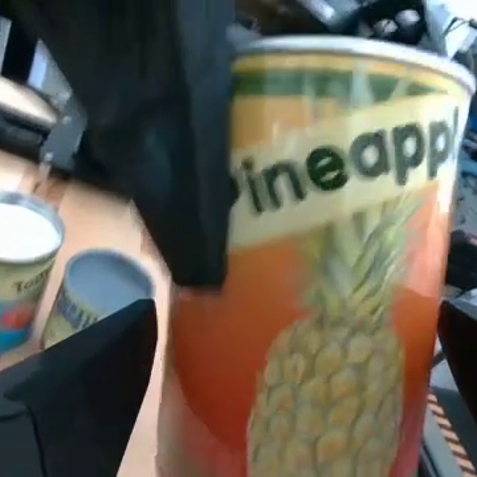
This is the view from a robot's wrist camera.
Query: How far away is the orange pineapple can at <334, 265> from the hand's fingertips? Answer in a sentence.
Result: The separation between the fingertips and the orange pineapple can at <334, 265> measures 34 mm.
